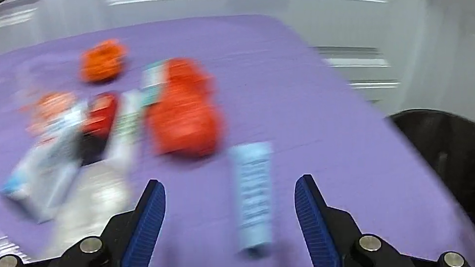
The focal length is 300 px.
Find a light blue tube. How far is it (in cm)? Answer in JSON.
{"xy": [252, 199], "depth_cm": 17.1}
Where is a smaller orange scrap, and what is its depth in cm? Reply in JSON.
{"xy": [103, 62], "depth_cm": 29.1}
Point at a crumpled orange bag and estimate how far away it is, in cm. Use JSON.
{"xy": [184, 121], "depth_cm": 19.7}
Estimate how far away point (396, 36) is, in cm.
62.2
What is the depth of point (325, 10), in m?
0.577
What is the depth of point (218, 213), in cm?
17.8
